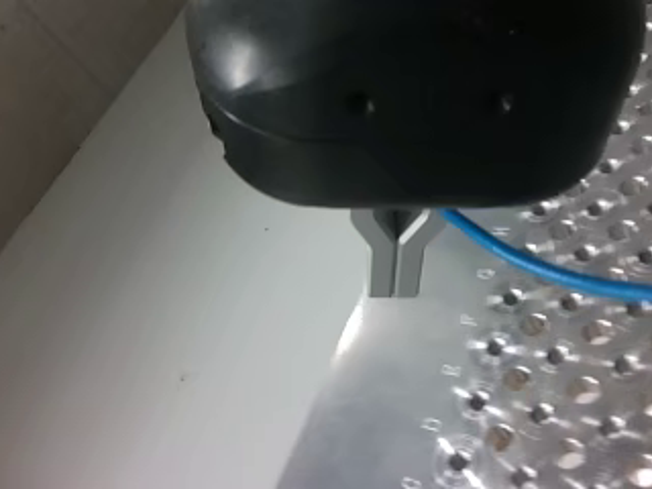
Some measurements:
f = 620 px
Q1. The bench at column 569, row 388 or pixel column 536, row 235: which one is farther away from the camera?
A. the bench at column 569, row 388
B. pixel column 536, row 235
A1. B. pixel column 536, row 235

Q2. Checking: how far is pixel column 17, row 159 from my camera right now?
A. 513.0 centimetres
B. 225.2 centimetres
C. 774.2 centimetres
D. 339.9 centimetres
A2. B. 225.2 centimetres

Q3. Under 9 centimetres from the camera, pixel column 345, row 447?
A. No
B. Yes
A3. A. No

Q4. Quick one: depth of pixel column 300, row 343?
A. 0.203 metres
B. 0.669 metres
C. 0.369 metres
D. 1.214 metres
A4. D. 1.214 metres

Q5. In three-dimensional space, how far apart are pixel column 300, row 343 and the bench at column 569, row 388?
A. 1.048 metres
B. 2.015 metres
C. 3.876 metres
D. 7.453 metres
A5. A. 1.048 metres

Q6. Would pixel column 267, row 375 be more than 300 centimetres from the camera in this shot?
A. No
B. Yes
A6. A. No

